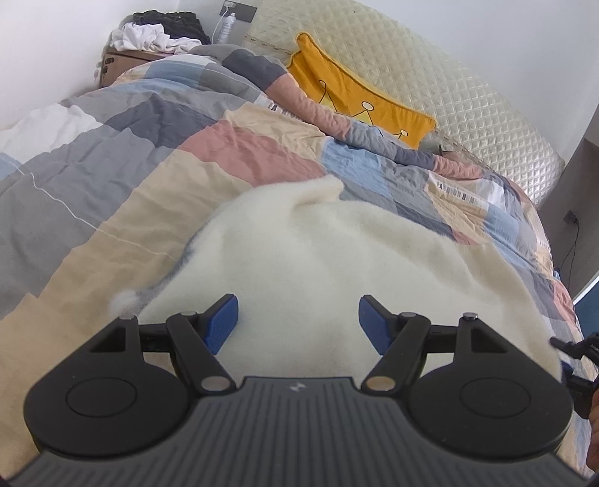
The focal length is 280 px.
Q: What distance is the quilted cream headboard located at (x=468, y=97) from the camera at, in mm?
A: I'd estimate 1038 millimeters.
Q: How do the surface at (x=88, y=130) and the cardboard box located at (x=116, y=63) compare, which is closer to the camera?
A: Closer: the surface at (x=88, y=130)
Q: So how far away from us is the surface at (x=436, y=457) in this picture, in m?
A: About 0.035 meters.
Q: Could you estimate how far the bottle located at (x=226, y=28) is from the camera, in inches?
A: Around 40.7 inches.
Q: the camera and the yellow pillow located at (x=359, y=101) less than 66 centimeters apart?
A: no
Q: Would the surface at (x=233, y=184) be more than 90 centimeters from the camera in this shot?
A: no
